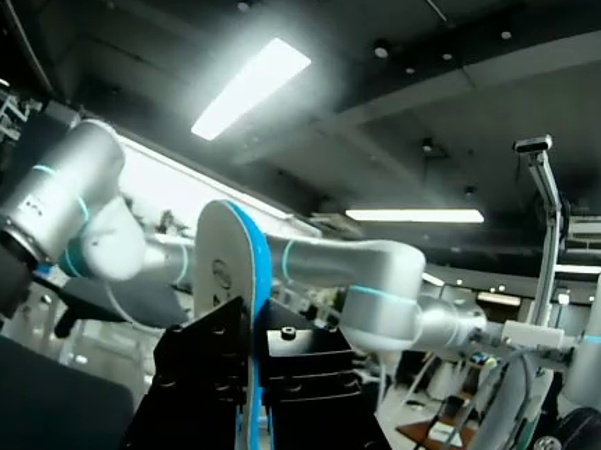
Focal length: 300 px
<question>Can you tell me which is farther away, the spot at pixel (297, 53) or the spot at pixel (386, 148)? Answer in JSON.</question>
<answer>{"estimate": "spot at pixel (386, 148)"}</answer>
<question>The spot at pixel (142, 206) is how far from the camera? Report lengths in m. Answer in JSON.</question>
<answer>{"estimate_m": 3.82}</answer>
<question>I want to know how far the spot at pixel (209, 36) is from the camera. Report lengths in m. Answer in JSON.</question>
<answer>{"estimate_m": 2.37}</answer>
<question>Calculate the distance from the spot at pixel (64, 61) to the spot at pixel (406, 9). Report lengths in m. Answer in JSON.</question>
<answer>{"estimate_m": 4.64}</answer>
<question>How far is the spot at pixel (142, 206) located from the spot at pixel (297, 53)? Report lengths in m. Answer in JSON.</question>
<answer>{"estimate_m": 3.27}</answer>
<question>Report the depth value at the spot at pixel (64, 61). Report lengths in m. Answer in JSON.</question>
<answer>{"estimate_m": 2.88}</answer>
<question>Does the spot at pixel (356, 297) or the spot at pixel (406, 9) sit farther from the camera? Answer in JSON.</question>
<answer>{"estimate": "spot at pixel (406, 9)"}</answer>
